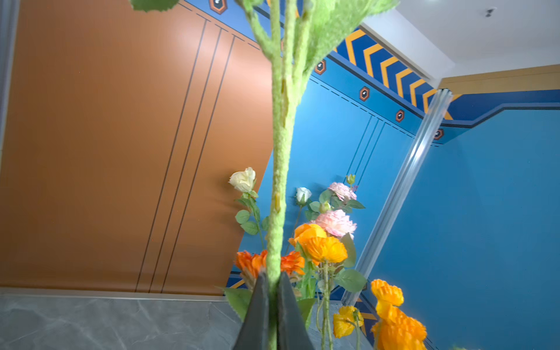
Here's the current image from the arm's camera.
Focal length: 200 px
Question: Quick check: width of the orange-yellow flower at (323, 249) (mm)?
Answer: 37 millimetres

Question: wondering how long the orange-yellow flower at (323, 249) is
Use mm.
Answer: 62 millimetres

Question: Give me the range from the camera to the orange-yellow flower at (323, 249). Use mm.
Answer: 285 millimetres

